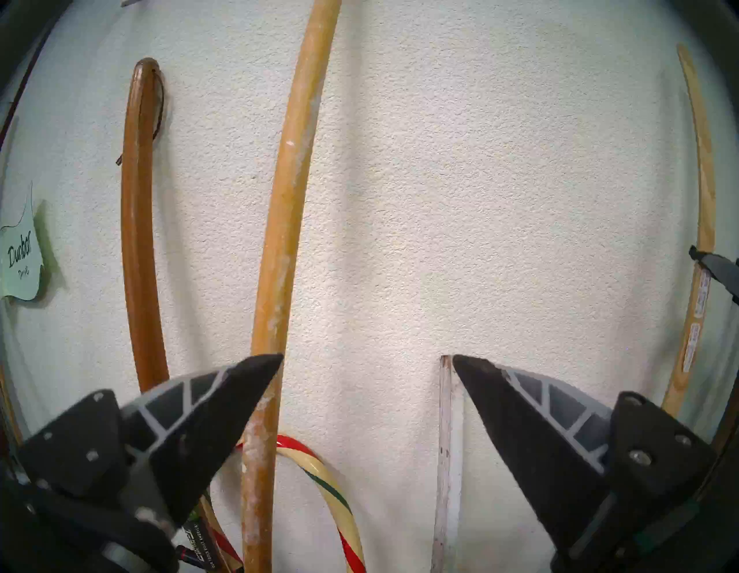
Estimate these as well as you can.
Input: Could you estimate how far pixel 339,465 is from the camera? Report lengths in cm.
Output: 33.8 cm
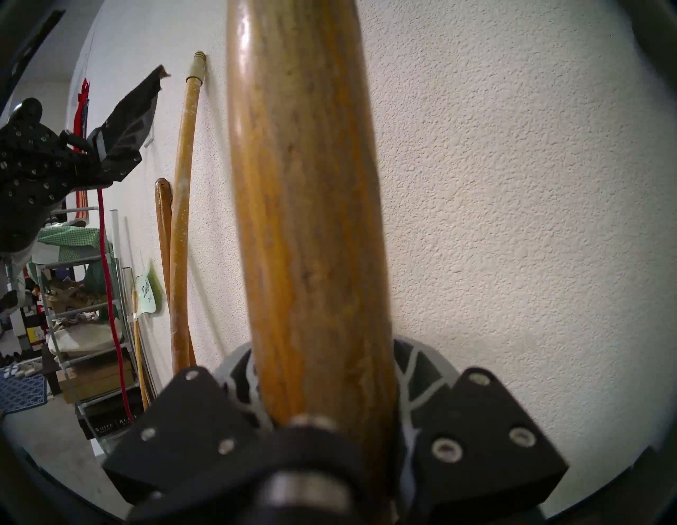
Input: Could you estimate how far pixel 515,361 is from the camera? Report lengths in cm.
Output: 21.7 cm
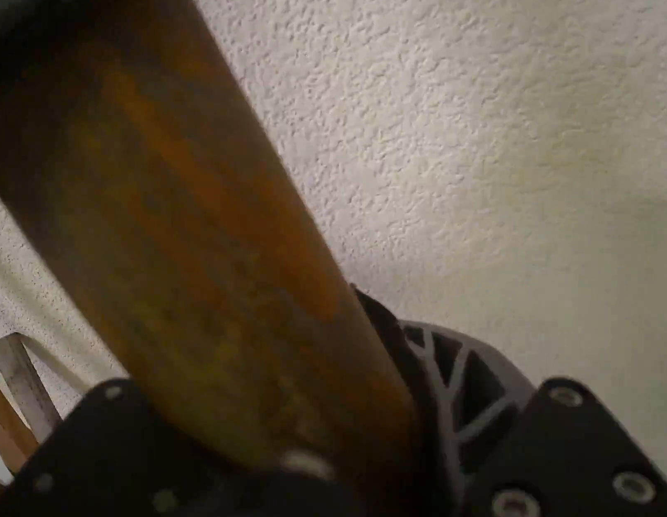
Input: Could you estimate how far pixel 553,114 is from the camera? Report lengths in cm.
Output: 12.0 cm
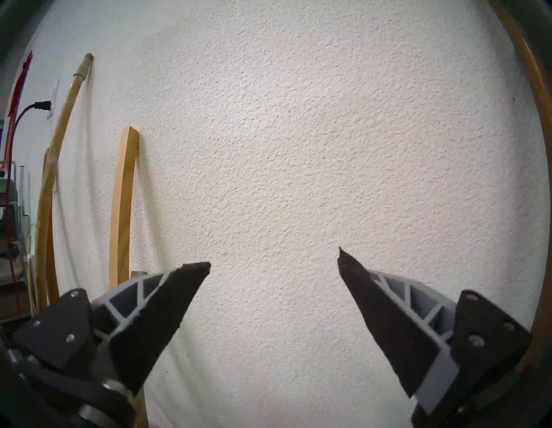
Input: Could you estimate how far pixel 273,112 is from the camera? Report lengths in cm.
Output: 22.5 cm
